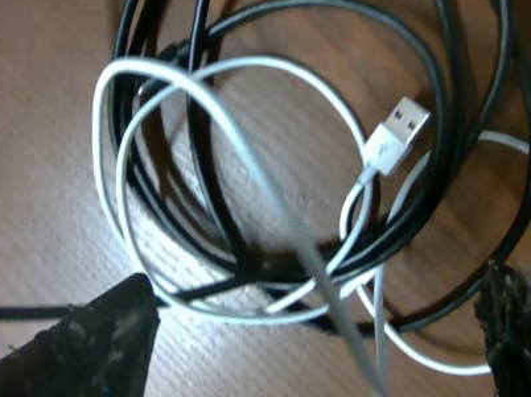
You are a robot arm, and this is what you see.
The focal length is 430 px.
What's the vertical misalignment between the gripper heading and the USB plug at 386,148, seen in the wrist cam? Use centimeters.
Should be 1.2 centimeters up.
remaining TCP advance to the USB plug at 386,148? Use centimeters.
Something like 6.4 centimeters.
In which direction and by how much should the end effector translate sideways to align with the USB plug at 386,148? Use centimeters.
That's 2.8 centimeters right.
